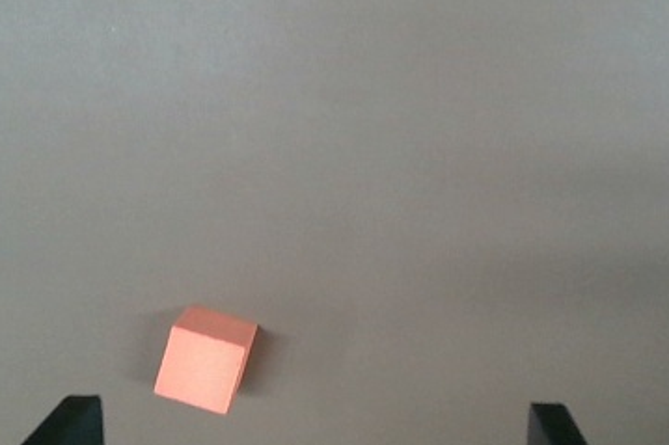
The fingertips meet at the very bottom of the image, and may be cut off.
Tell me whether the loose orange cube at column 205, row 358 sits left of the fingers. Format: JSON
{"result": true}

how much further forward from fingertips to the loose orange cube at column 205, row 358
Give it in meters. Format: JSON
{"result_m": 0.408}

